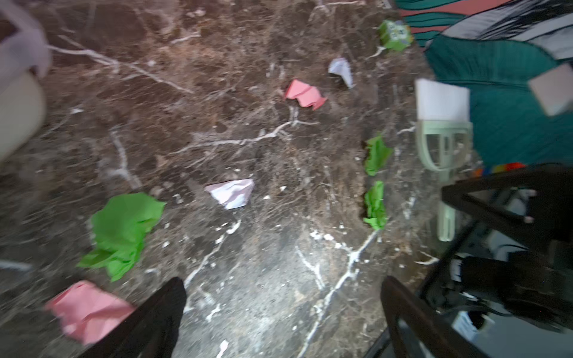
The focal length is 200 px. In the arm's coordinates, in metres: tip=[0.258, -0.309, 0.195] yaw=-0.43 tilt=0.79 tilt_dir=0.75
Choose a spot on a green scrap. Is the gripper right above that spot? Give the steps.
Green scrap: pixel (130, 214)
Where the gripper would land: (227, 251)
Error right in the picture ~ -0.106 m
Error up in the picture ~ 0.040 m
Picture right, in the arm's axes = (cos(yaw), sin(yaw)) = (cos(-0.43), sin(-0.43)) = (0.909, -0.417)
Picture up, in the arm's axes = (-sin(yaw), cos(yaw)) = (0.417, 0.909)
Move = error right * picture right + error up * picture up = -0.106 * (0.909, -0.417) + 0.040 * (0.417, 0.909) = (-0.080, 0.081) m
Target = tip + move = (0.258, -0.309) + (-0.080, 0.081) = (0.178, -0.228) m
Distance to move = sqrt((-0.080)**2 + 0.081**2) = 0.114 m
Lined up (within 0.02 m)? 0.114 >= 0.02, so no
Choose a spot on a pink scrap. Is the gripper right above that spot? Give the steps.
Pink scrap: pixel (301, 91)
Where the gripper would land: (227, 251)
Error right in the picture ~ 0.104 m
Error up in the picture ~ 0.233 m
Picture right, in the arm's axes = (cos(yaw), sin(yaw)) = (cos(-0.43), sin(-0.43)) = (0.909, -0.417)
Picture up, in the arm's axes = (-sin(yaw), cos(yaw)) = (0.417, 0.909)
Move = error right * picture right + error up * picture up = 0.104 * (0.909, -0.417) + 0.233 * (0.417, 0.909) = (0.192, 0.168) m
Target = tip + move = (0.258, -0.309) + (0.192, 0.168) = (0.450, -0.141) m
Distance to move = sqrt(0.192**2 + 0.168**2) = 0.255 m
Lined up (within 0.02 m)? 0.255 >= 0.02, so no
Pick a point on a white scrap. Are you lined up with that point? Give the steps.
White scrap: pixel (339, 67)
Where the gripper would land: (227, 251)
Error right in the picture ~ 0.173 m
Error up in the picture ~ 0.284 m
Picture right, in the arm's axes = (cos(yaw), sin(yaw)) = (cos(-0.43), sin(-0.43)) = (0.909, -0.417)
Picture up, in the arm's axes = (-sin(yaw), cos(yaw)) = (0.417, 0.909)
Move = error right * picture right + error up * picture up = 0.173 * (0.909, -0.417) + 0.284 * (0.417, 0.909) = (0.276, 0.186) m
Target = tip + move = (0.258, -0.309) + (0.276, 0.186) = (0.534, -0.123) m
Distance to move = sqrt(0.276**2 + 0.186**2) = 0.333 m
Lined up (within 0.02 m)? 0.333 >= 0.02, so no
